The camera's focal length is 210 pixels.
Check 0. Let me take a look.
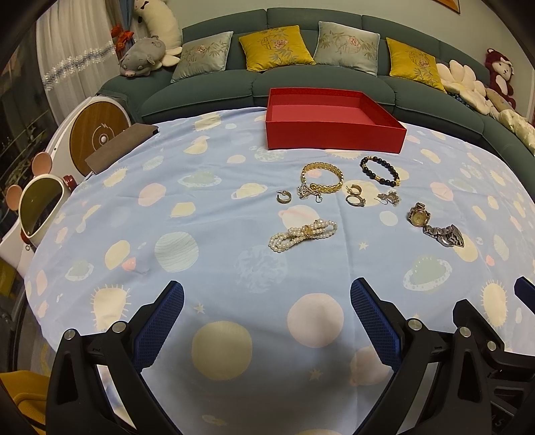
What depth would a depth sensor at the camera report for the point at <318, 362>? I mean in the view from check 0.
around 131 mm
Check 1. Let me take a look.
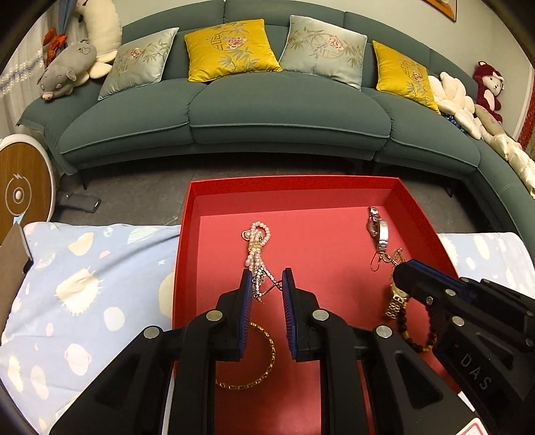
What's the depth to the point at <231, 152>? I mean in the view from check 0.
around 331 mm
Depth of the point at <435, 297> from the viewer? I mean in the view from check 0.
around 146 mm
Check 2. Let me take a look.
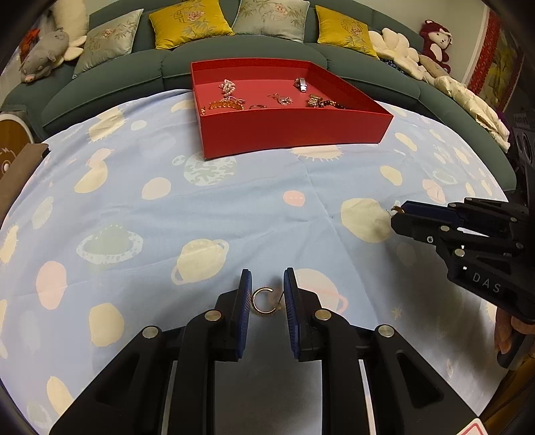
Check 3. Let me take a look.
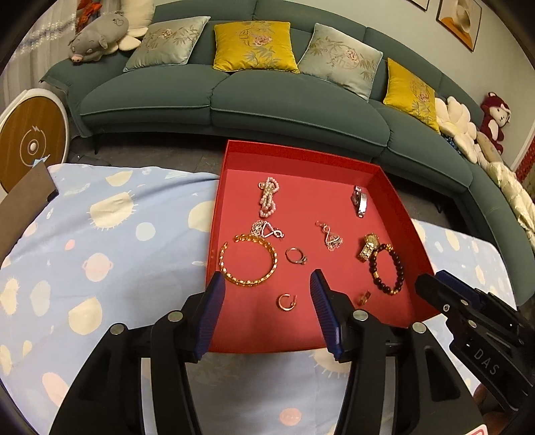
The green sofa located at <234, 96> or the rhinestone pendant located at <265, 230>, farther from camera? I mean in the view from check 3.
the green sofa
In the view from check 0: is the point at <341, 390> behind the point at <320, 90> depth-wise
no
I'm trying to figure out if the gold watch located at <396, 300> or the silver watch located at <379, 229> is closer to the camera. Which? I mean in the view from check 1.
the gold watch
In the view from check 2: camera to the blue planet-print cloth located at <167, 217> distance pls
around 153 mm
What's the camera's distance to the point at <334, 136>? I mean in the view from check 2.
around 218 mm
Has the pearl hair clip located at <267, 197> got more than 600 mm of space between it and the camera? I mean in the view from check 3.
no
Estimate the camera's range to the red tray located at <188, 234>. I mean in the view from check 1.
around 162 mm
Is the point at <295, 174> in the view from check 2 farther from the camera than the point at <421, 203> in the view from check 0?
no
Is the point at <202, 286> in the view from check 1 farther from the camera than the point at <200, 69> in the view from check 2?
no
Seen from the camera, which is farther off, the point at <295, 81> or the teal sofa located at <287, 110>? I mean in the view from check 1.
the point at <295, 81>
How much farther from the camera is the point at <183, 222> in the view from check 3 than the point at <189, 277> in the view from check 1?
70 mm
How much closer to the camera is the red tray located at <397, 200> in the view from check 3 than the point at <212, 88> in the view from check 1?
358 mm
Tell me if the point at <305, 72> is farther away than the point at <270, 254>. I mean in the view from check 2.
yes
